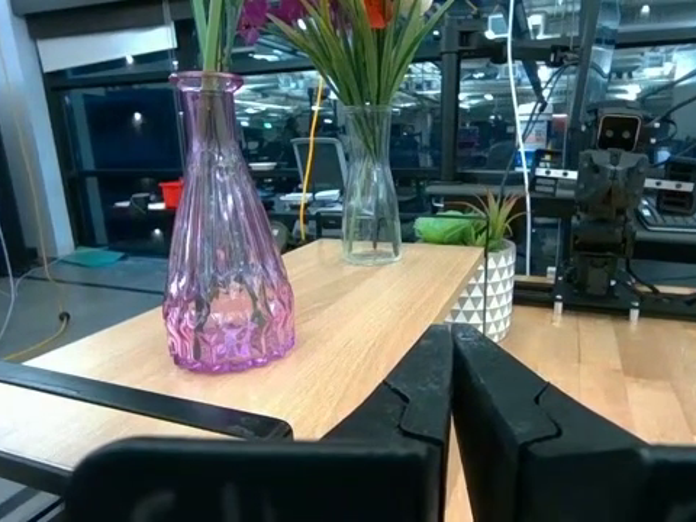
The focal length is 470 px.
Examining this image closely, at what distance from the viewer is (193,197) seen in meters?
0.237

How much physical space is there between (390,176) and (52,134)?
170.80 inches

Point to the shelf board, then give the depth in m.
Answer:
(299,341), 0.286 m

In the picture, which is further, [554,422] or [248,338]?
[248,338]

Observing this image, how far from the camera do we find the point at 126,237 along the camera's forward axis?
160.96 inches

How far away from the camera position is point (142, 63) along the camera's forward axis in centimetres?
371.9

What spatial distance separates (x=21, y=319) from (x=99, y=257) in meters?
1.105

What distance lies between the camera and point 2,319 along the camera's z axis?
305.4cm

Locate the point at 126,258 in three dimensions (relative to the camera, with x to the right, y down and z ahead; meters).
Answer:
(-1.854, -0.018, 4.141)

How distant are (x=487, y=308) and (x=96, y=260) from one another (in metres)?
4.144

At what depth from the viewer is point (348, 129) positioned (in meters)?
0.435

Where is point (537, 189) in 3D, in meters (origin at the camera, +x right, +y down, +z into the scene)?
(0.236, -0.090, 0.566)

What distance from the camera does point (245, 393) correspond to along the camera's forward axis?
0.760ft

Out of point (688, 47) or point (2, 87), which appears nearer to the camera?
point (688, 47)

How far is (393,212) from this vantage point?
1.495ft

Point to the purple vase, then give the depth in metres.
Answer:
(225, 231), 0.237 metres

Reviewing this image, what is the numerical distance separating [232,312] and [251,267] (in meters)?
0.025

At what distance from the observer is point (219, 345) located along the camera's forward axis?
246 mm

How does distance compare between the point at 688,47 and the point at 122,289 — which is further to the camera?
the point at 122,289
